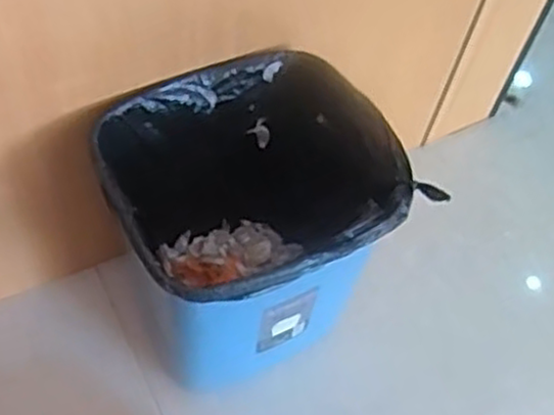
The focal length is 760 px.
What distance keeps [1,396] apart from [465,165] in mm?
678

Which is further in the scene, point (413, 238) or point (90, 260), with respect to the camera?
point (413, 238)

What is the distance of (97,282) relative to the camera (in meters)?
0.858

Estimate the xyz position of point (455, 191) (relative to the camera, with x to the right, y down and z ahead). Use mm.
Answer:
(241, -21, 1053)

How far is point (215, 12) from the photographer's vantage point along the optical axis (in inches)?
26.93

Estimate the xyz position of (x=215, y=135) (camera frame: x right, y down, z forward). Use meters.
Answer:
(-0.062, -0.071, 0.767)

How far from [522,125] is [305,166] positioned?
0.454 meters

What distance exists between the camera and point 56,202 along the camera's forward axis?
785 millimetres

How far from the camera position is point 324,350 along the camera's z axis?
90.8cm

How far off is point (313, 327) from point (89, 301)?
0.253 meters

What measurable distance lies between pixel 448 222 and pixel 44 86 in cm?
58.2

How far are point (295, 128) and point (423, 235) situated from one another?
0.306 meters

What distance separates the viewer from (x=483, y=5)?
88.3 centimetres

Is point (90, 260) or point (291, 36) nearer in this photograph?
point (291, 36)

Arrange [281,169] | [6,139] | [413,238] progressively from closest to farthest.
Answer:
1. [6,139]
2. [281,169]
3. [413,238]

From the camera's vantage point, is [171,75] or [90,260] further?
[90,260]

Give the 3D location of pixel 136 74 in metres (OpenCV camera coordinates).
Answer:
(-0.126, -0.119, 0.688)

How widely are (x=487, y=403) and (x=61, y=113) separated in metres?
0.558

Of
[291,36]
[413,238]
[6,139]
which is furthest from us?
[413,238]

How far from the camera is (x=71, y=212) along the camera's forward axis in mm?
809

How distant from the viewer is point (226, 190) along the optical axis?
2.725ft

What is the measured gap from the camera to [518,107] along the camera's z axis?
45.52 inches

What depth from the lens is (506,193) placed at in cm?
105.6
